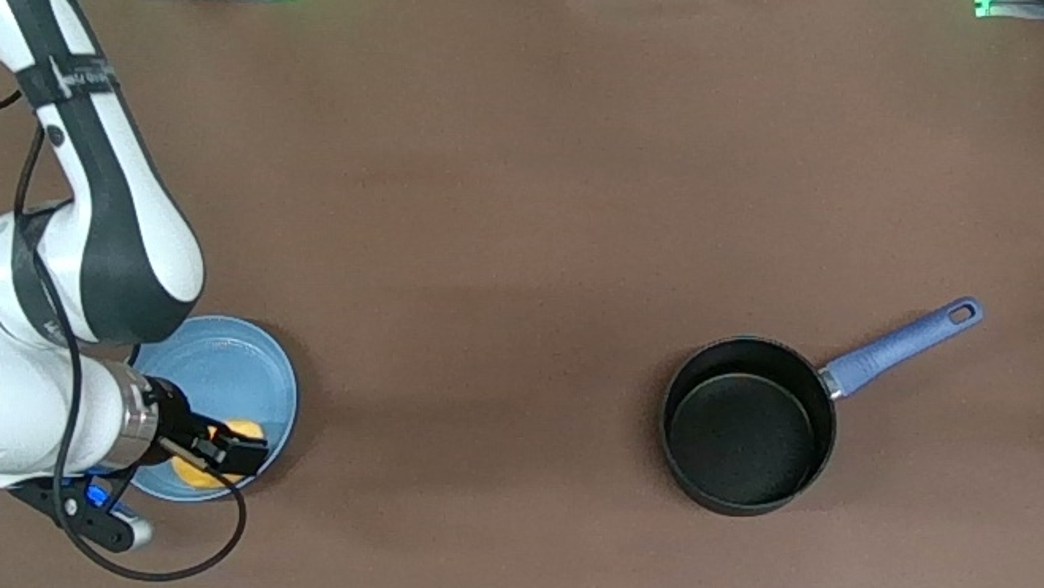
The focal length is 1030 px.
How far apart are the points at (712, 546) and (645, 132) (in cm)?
48.0
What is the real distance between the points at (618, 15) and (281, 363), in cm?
56.3
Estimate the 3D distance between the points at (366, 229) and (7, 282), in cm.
51.8
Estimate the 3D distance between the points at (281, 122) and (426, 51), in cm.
19.0
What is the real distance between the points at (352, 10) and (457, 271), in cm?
37.4
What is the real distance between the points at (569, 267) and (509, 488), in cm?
25.5
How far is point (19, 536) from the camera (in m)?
1.05
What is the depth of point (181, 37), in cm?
123.7
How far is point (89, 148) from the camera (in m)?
0.65
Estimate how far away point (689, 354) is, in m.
1.10
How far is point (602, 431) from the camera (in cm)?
108.2
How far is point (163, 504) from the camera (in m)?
1.05
